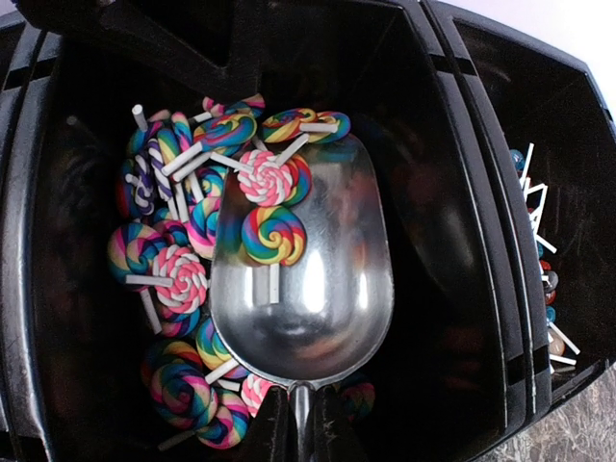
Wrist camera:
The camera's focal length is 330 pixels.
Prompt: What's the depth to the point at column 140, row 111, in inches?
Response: 4.4

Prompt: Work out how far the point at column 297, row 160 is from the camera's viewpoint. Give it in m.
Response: 0.133

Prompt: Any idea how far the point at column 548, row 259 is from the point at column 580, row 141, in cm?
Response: 7.4

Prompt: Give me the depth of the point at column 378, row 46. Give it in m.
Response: 0.104

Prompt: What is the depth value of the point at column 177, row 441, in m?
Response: 0.103

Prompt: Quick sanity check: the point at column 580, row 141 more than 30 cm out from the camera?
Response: No

